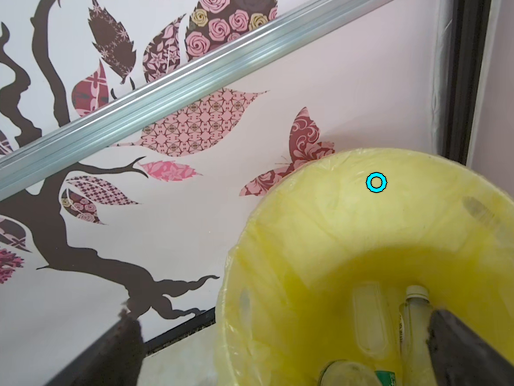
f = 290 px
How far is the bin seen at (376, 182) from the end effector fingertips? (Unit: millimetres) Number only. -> 282
